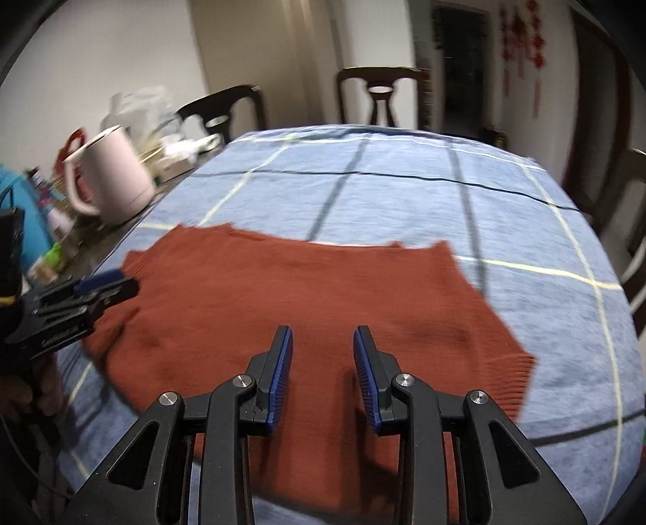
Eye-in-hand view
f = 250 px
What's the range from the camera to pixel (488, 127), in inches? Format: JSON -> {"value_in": 93.5}
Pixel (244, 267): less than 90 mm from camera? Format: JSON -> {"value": false}
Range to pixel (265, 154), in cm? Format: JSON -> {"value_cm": 45.0}
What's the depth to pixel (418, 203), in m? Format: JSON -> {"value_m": 0.264}
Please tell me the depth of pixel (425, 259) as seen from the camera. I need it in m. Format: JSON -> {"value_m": 0.192}
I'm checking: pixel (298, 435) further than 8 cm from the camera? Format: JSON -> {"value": true}
